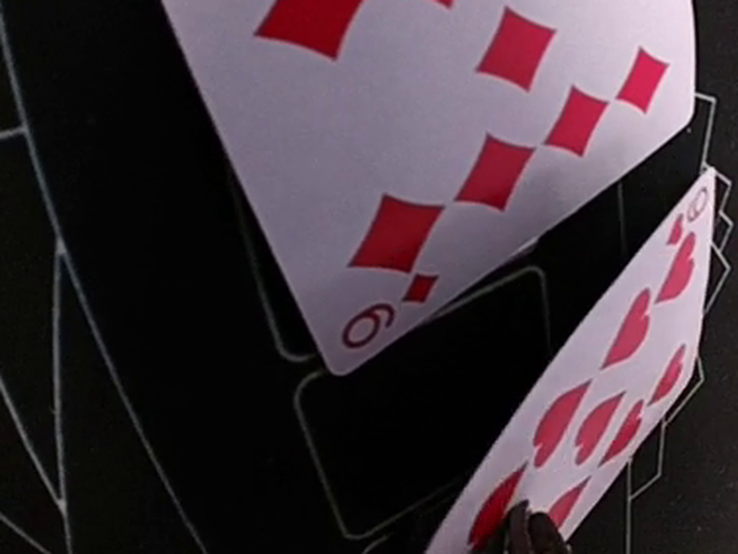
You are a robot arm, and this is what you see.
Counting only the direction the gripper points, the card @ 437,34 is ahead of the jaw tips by 0.9 inches.
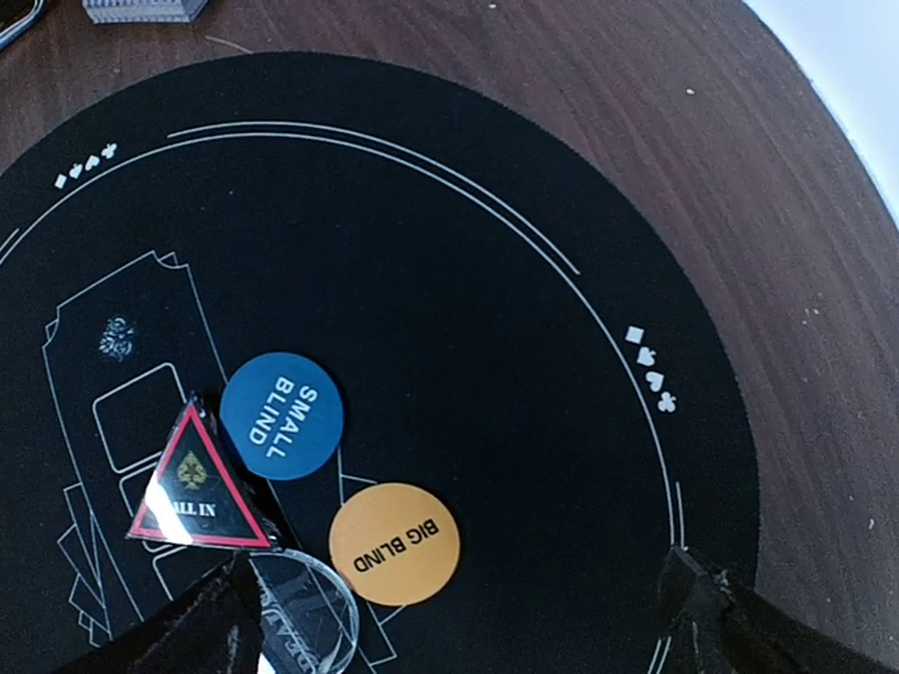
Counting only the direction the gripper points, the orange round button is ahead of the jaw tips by 2.3 inches.
